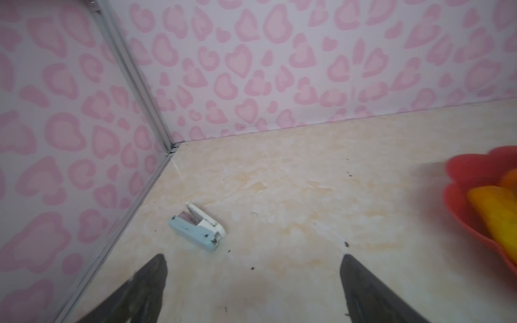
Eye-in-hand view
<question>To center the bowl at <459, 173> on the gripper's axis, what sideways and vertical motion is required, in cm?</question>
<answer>30.5 centimetres right, 4.5 centimetres down</answer>
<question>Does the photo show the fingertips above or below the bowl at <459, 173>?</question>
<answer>below</answer>
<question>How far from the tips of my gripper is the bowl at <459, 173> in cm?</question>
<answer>34.9 centimetres</answer>
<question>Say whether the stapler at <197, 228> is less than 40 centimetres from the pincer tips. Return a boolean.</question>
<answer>true</answer>
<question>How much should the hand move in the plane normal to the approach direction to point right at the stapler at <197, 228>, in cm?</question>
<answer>8.6 centimetres left, 13.6 centimetres down</answer>
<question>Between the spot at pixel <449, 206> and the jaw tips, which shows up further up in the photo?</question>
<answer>the spot at pixel <449, 206></answer>
